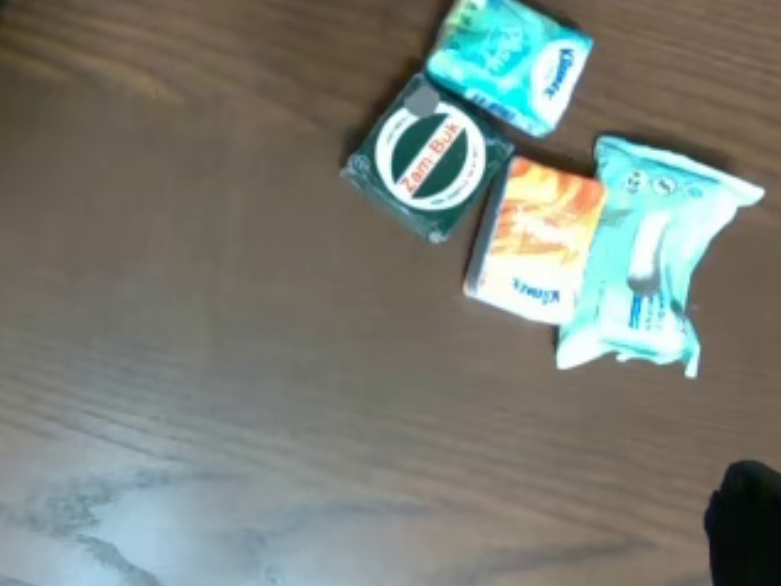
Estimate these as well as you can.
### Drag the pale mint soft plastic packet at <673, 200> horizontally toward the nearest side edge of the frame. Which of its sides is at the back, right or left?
Left.

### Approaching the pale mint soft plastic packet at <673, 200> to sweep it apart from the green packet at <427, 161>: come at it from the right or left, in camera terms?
Left.

